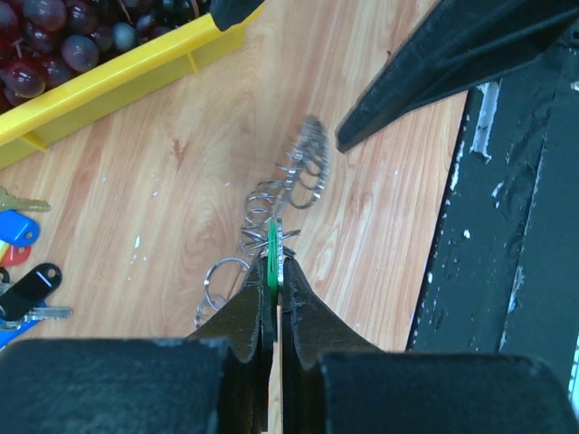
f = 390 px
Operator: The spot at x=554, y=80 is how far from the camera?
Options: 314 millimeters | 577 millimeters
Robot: 314 millimeters
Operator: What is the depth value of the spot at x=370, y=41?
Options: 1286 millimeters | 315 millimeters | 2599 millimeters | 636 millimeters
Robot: 315 millimeters
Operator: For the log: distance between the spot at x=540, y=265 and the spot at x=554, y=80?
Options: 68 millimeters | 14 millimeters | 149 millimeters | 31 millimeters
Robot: 149 millimeters
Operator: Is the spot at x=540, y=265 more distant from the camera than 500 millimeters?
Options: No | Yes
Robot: No
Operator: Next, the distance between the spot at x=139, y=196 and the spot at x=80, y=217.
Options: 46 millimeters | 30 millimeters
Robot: 46 millimeters
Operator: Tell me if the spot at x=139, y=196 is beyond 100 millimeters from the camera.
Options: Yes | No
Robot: Yes
